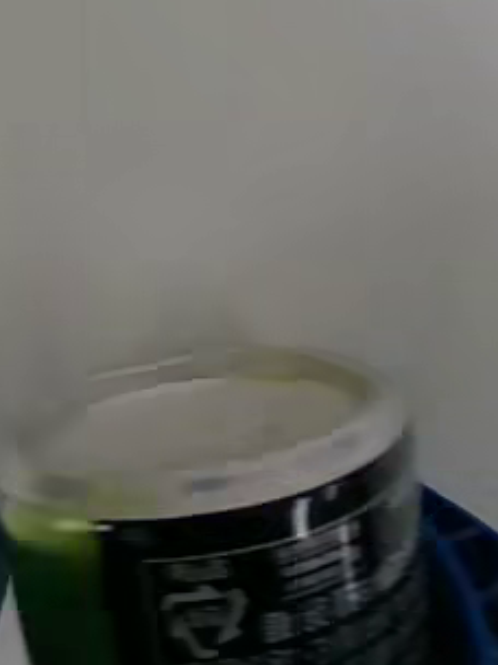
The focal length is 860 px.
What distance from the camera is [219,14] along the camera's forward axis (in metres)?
0.125

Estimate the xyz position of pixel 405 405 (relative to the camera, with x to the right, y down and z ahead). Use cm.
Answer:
(2.4, 1.1, 13.8)

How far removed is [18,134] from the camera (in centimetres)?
12.8

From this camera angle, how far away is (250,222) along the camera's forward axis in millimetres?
132

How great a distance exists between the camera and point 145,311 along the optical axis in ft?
0.442

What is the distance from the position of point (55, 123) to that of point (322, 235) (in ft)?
0.145

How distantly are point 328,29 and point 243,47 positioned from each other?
0.013 m

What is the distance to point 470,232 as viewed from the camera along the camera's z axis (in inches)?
5.26

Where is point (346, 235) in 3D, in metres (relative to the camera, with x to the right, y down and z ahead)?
(0.015, -0.015, 0.133)

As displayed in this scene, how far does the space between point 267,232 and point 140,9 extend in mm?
39

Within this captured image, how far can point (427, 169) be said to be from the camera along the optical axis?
13.1 cm

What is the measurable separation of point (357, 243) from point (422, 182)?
0.014m

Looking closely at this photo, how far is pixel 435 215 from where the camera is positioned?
13.3 cm

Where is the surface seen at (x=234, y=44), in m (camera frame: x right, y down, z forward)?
(-0.002, -0.043, 0.126)

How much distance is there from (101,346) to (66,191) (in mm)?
25

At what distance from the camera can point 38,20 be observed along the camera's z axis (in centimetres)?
12.5

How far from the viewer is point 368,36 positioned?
12.7 centimetres
